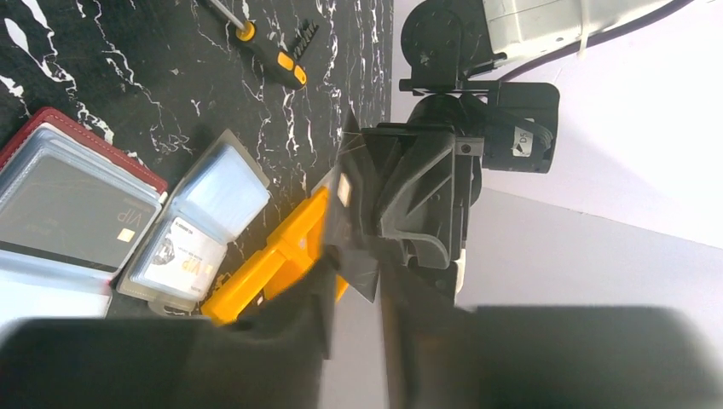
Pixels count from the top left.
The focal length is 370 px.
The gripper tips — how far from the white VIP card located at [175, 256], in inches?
8.8 in
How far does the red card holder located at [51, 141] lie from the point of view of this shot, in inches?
7.7 in
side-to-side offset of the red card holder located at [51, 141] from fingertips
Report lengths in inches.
6.2 in left
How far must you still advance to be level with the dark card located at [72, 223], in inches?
2.1 in
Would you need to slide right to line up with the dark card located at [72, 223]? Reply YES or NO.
NO
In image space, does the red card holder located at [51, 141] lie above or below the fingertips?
above
